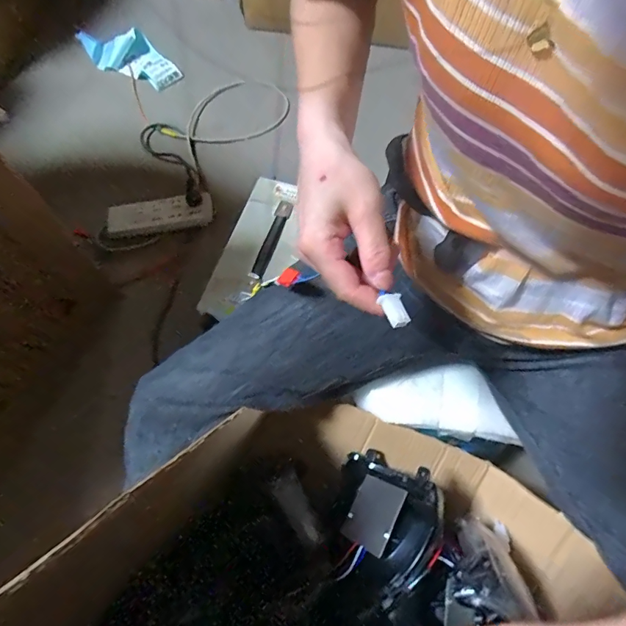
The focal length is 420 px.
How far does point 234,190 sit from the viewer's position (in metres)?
1.053

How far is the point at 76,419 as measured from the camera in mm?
855

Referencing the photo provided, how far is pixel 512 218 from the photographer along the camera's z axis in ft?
0.974

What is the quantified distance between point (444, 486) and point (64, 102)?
4.458 ft

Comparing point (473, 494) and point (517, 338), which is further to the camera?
point (473, 494)

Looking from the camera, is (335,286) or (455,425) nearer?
(335,286)

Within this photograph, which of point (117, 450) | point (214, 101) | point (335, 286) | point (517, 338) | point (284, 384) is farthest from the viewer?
point (214, 101)

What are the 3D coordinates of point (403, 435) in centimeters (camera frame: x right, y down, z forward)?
(11.2, 15.2, 52.3)

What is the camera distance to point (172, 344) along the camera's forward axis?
970 mm

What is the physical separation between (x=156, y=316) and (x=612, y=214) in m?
0.872

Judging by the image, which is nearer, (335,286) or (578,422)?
(335,286)

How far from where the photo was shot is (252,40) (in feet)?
4.096

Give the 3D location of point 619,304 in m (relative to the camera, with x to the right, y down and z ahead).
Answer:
(0.255, -0.007, 0.351)

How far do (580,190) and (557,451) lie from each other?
0.901ft

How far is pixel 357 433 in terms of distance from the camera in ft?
1.711

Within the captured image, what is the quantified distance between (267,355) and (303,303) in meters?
0.066

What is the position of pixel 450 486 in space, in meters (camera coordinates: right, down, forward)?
(0.173, 0.219, 0.531)

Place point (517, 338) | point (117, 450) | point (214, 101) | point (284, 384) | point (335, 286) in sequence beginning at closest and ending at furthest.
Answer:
point (335, 286) < point (517, 338) < point (284, 384) < point (117, 450) < point (214, 101)

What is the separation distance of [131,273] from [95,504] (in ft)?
1.569

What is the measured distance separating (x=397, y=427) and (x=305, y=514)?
15.0 centimetres

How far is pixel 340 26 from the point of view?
0.302 metres

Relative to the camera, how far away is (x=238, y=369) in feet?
1.388

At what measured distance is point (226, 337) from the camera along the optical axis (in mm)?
440
